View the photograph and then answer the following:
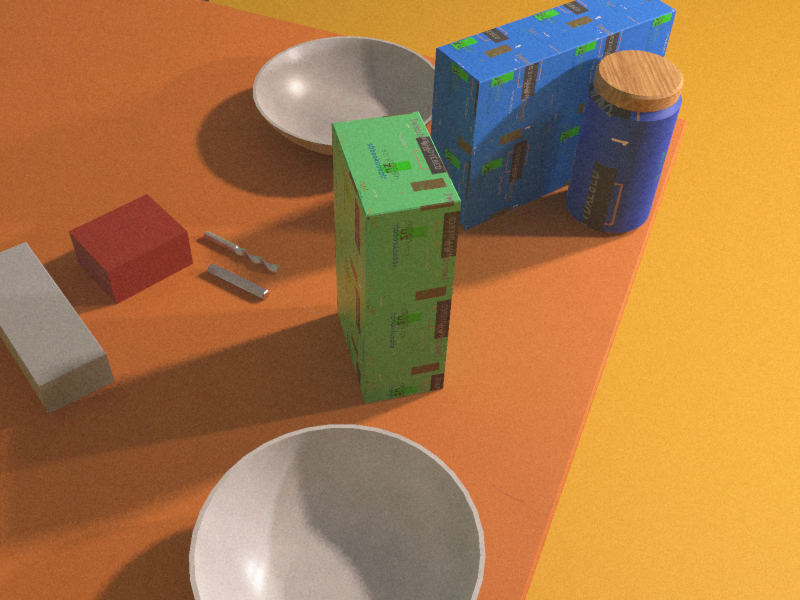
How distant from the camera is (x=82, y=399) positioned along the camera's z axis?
684 millimetres

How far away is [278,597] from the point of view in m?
0.579

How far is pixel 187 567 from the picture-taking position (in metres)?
0.596

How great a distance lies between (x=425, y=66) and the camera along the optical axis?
92.3cm

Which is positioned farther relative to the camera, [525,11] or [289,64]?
[525,11]

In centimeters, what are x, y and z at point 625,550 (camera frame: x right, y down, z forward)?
(33.7, 37.5, 140.9)

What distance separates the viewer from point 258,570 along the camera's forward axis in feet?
1.921

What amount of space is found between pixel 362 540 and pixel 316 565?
0.111 ft

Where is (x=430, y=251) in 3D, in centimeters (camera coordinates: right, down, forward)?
(1.9, -3.0, 59.1)

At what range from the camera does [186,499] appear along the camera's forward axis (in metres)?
0.630

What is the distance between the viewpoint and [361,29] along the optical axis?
240.3cm

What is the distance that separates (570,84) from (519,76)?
6.4 centimetres

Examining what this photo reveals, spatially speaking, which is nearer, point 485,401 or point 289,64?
point 485,401

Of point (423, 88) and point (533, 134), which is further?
point (423, 88)

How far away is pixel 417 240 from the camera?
22.88 inches

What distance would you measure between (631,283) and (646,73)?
0.170m

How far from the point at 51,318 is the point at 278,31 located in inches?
18.80
